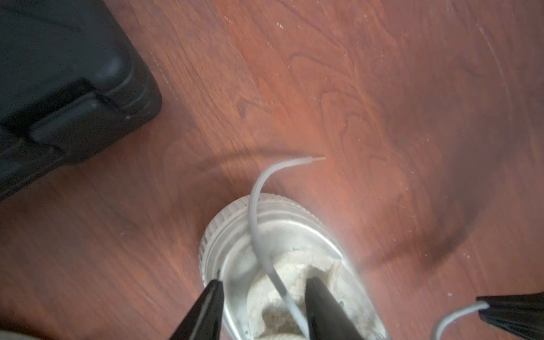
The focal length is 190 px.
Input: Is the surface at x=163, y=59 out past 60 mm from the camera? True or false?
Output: true
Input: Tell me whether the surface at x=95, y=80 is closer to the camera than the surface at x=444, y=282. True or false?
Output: true
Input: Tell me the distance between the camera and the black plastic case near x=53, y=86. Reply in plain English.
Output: The camera is 76 mm from the black plastic case near x=53, y=86.
